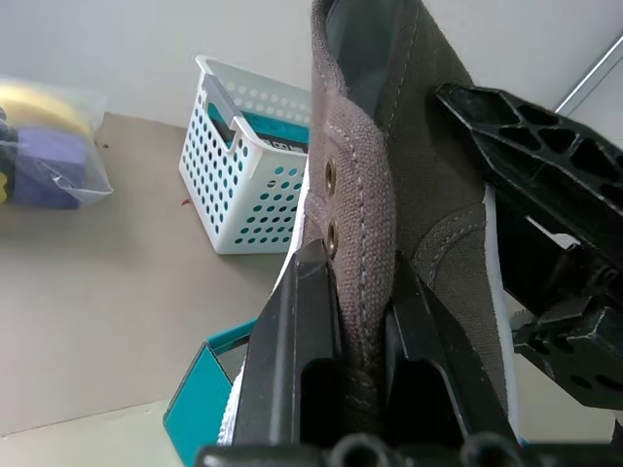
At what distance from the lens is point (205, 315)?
12.39 inches

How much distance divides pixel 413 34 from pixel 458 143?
35mm

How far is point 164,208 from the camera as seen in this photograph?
393mm

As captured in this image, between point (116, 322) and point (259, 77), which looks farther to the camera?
point (259, 77)

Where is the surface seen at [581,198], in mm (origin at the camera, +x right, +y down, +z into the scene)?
(73, -10, 102)

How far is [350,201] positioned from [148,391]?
0.239m

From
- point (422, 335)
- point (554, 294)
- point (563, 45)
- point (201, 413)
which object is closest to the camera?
point (422, 335)

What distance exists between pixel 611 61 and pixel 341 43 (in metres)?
1.030

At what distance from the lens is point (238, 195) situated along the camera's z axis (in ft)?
1.098

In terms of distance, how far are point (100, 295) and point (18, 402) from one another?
8.8 cm

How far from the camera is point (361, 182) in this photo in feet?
0.219

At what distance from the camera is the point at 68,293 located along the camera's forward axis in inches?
10.77

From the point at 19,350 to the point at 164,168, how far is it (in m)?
0.262

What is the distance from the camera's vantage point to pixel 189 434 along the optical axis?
0.213 metres

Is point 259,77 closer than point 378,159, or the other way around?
point 378,159

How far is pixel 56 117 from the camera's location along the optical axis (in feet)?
1.091

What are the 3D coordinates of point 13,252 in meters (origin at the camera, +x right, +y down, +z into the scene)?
(-0.218, 0.013, 0.278)

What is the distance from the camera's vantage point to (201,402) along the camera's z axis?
0.202 meters

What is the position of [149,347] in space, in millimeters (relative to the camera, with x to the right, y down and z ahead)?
(-114, 81, 271)

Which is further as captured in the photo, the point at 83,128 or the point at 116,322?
the point at 83,128

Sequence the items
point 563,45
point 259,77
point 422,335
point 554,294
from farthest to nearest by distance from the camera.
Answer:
point 563,45 → point 259,77 → point 554,294 → point 422,335

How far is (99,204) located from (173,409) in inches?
8.62

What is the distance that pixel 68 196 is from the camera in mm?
316
